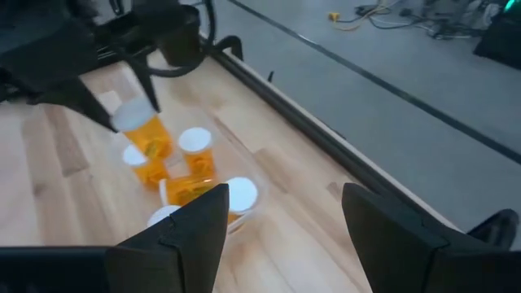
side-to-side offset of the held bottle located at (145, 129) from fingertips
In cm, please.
13.3 cm left
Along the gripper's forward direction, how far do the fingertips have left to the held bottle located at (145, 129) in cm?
17.0 cm
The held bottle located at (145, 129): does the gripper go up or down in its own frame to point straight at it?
down
